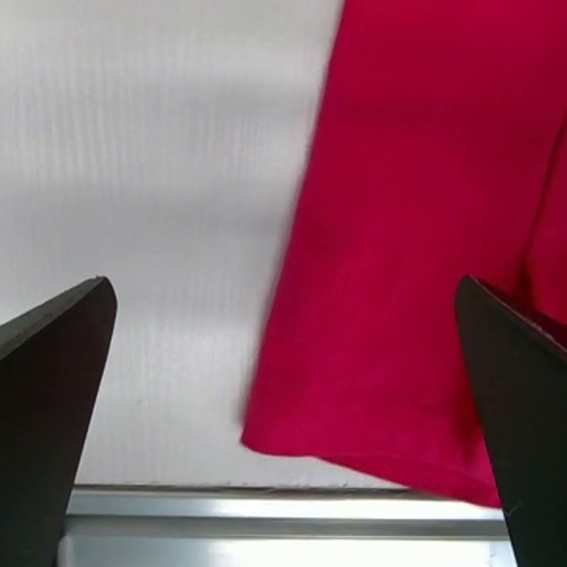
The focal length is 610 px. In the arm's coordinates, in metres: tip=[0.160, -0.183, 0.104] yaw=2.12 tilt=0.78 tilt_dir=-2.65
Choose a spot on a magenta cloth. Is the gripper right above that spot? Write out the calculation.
Magenta cloth: at (552, 107)
Going straight down, the gripper lands at: (259, 237)
Offset right in the picture: about 0.117 m
Offset up in the picture: about 0.051 m
Picture right, in the arm's axes = (cos(yaw), sin(yaw)) = (cos(2.12), sin(2.12)) = (-0.522, 0.853)
Picture up, in the arm's axes = (-sin(yaw), cos(yaw)) = (-0.853, -0.522)
Move = offset right * picture right + offset up * picture up = 0.117 * (-0.522, 0.853) + 0.051 * (-0.853, -0.522) = (-0.105, 0.073) m
New position = tip + move = (0.160, -0.183) + (-0.105, 0.073) = (0.055, -0.110) m
Distance to move = sqrt((-0.105)^2 + 0.073^2) = 0.128 m
Lined up (within 0.02 m)? 0.128 >= 0.02, so no
